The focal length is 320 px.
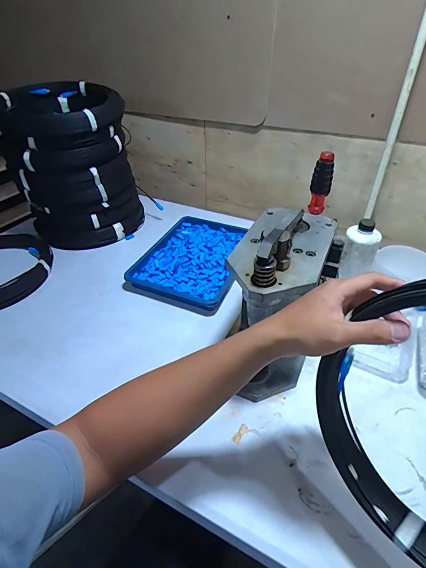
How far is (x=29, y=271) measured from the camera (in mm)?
748

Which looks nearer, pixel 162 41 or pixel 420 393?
pixel 420 393

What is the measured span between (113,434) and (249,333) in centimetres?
17.4

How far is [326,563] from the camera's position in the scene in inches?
14.87

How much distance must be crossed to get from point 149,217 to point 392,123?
2.252ft

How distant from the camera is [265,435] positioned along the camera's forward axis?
0.499 m

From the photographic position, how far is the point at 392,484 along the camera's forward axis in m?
0.444

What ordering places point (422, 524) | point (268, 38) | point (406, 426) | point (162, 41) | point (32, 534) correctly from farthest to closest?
point (162, 41), point (268, 38), point (406, 426), point (422, 524), point (32, 534)

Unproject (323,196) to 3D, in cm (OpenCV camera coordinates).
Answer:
(19.6, -15.5, 57.1)

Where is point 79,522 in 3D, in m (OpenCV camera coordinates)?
(-0.412, 0.735, 0.995)

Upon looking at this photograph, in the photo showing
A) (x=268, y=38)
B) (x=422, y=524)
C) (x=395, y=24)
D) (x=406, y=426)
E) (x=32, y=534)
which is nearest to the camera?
(x=32, y=534)

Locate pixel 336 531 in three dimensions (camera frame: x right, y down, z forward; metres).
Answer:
(0.154, 0.307, 0.401)

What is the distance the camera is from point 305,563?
0.380 meters

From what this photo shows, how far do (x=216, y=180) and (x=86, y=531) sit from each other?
3.893 feet

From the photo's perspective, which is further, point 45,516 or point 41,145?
point 41,145

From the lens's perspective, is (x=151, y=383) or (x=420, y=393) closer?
(x=151, y=383)

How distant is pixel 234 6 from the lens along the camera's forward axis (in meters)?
0.776

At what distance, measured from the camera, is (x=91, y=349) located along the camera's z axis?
630 millimetres

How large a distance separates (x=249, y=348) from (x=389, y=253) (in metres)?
0.513

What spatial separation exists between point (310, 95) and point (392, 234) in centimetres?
45.2

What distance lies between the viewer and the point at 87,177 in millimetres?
767

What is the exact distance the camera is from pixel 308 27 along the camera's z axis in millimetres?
754

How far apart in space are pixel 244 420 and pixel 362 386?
219 millimetres
